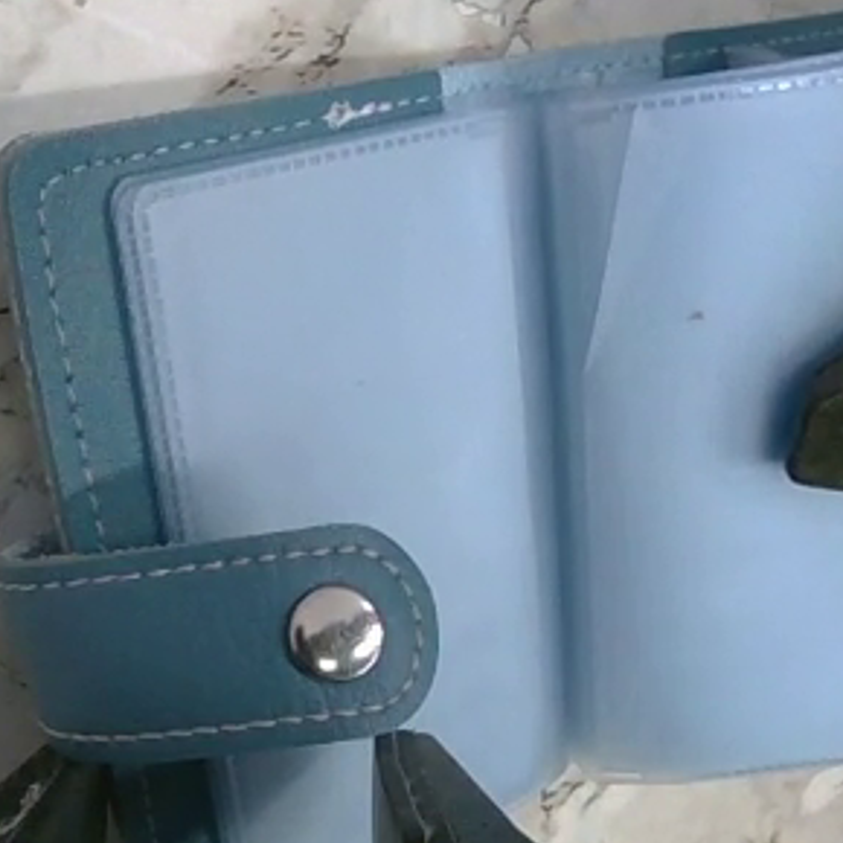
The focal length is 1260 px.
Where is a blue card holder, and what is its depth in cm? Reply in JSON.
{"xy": [350, 280], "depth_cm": 14.4}
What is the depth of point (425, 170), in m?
0.15
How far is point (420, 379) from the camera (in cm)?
15.4
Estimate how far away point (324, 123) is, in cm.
13.8
